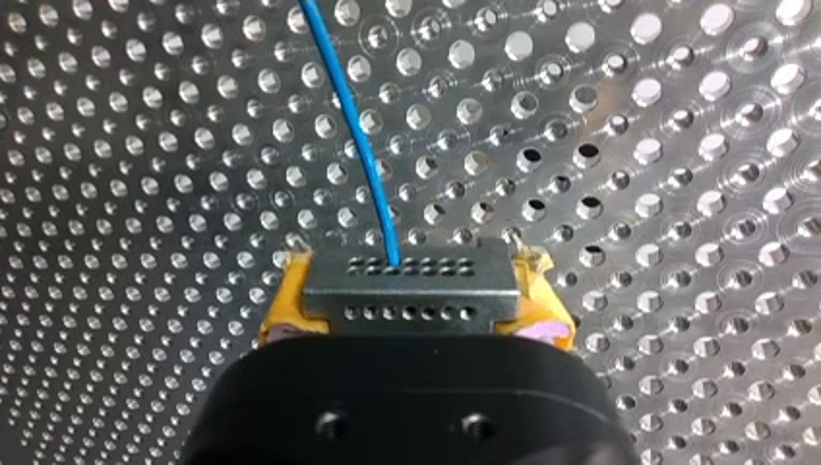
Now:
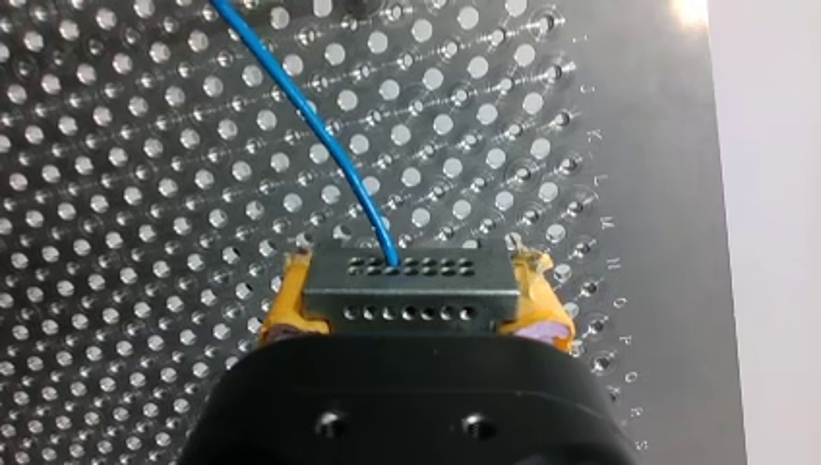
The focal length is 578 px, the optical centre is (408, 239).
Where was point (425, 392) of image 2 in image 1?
on the gripper
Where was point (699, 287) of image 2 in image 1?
out of view
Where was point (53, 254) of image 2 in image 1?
[641, 95]
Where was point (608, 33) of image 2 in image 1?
out of view
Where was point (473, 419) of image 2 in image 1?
on the gripper
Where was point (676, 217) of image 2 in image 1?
out of view
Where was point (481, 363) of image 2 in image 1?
on the gripper
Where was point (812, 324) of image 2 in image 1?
out of view
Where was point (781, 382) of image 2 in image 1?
out of view
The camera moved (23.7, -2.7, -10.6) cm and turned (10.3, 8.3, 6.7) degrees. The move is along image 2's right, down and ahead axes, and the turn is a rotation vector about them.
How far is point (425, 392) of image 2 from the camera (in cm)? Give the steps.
Match in image 1: it moves with the camera, so can't triangulate
Depth ≈ 7.8 cm
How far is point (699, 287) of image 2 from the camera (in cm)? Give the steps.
Match in image 1: out of view, so can't triangulate
Depth ≈ 26.7 cm
